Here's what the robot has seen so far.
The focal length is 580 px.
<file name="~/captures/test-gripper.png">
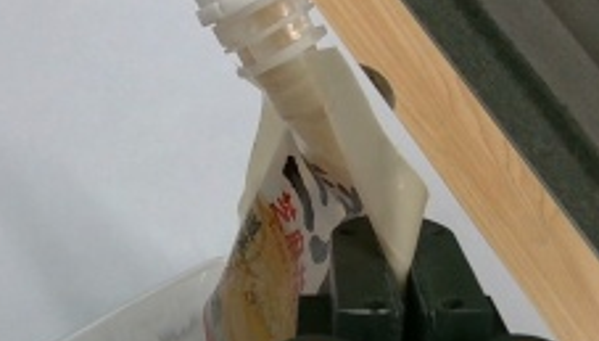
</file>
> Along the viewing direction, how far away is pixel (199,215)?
12.0 inches
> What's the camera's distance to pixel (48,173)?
11.5 inches
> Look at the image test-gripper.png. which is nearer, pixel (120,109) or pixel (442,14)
Pixel (120,109)
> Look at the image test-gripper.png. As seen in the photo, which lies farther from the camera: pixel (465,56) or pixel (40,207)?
Pixel (465,56)
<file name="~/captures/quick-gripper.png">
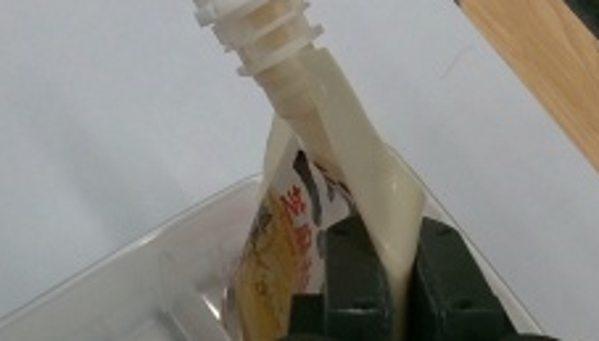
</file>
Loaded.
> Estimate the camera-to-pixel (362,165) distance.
3.7 inches
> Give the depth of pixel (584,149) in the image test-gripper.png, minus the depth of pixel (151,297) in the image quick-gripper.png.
42.6 inches
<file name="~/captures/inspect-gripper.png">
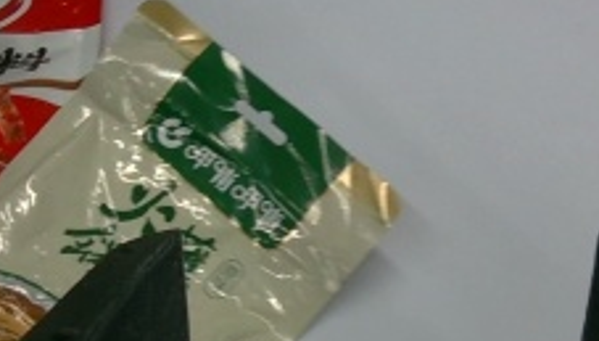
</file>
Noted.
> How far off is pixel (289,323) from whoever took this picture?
8.3 inches
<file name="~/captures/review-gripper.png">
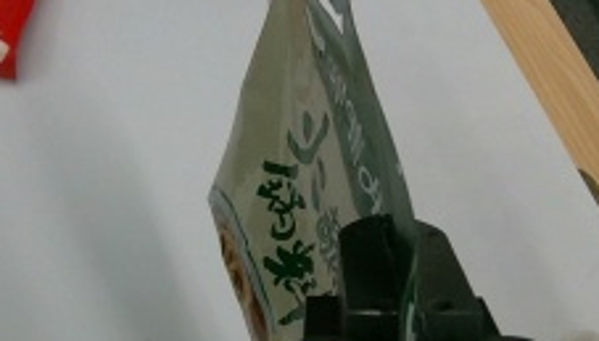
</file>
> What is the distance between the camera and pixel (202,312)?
13.1 inches
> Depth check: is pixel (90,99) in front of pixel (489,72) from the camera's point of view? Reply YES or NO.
YES
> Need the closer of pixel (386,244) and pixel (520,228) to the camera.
Pixel (386,244)
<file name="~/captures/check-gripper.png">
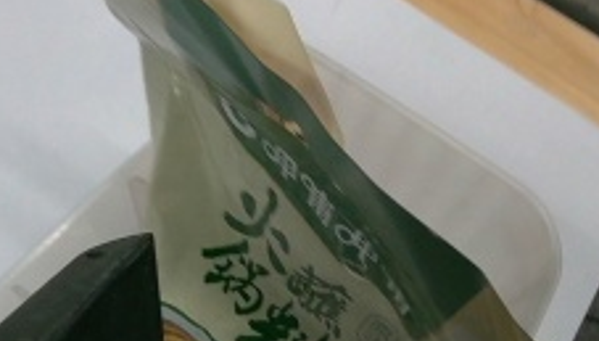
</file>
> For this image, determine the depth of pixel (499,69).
13.1 inches
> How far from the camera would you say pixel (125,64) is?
11.9 inches
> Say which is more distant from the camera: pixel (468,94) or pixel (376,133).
Pixel (468,94)
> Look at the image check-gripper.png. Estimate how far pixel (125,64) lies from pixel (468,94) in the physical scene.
7.2 inches
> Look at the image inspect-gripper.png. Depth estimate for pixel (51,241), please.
8.0 inches
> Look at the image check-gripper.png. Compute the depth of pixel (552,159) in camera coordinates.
12.0 inches
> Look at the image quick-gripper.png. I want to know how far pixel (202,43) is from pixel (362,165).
7.8 inches
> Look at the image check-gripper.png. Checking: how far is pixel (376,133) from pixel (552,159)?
5.8 inches
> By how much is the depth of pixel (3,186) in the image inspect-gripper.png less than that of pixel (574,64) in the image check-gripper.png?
6.0 inches
